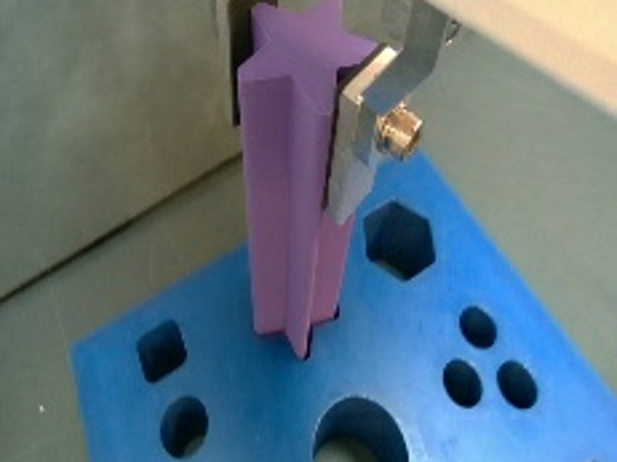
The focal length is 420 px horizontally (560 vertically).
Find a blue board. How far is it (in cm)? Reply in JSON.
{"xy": [495, 444], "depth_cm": 19.1}
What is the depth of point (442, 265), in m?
0.235
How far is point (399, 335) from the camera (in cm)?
21.8
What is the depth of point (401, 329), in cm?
21.9
